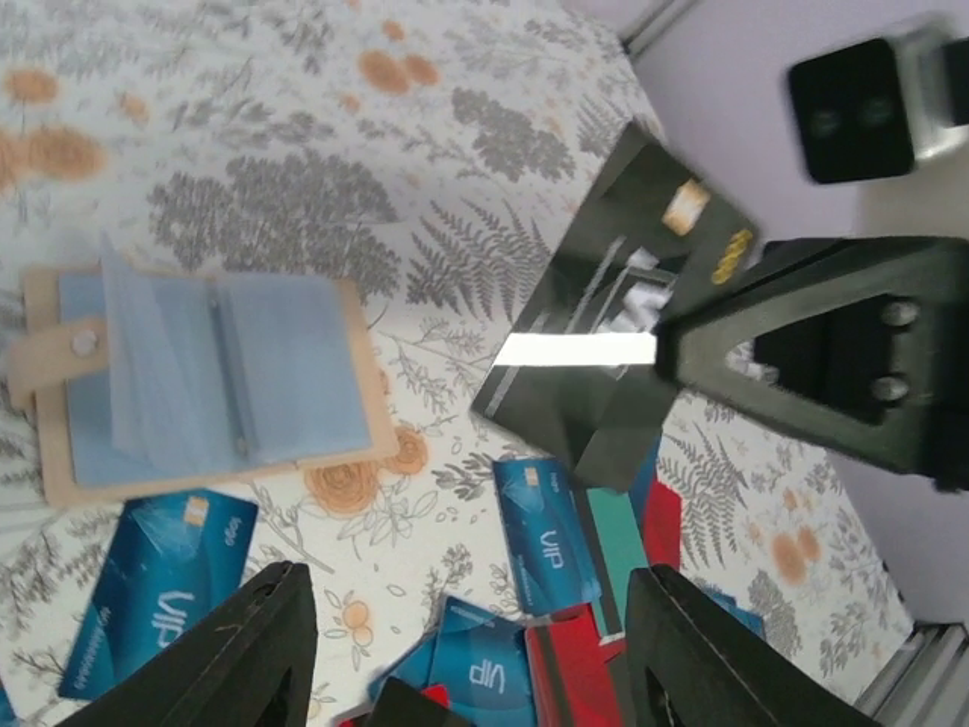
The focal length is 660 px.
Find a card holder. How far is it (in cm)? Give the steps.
Pixel: (197, 379)
Edges: (11, 392), (369, 335)
Span in the image = √((369 − 11)² + (392 − 335)²) = 363 px
Real span ≈ 16.6 cm
Distance from the camera = focal length × real span ÷ span in the image = 660 × 16.6 ÷ 363 = 30.2 cm
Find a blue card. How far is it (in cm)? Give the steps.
Pixel: (554, 574)
Edges: (520, 461), (564, 608)
Span in the image = √((564 − 520)² + (608 − 461)²) = 153 px
Real span ≈ 8.6 cm
Distance from the camera = focal length × real span ÷ span in the image = 660 × 8.6 ÷ 153 = 37.1 cm
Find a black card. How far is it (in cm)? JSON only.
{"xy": [660, 238], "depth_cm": 17.1}
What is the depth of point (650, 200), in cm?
16.8
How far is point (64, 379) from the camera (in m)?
0.245
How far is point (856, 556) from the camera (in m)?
0.581
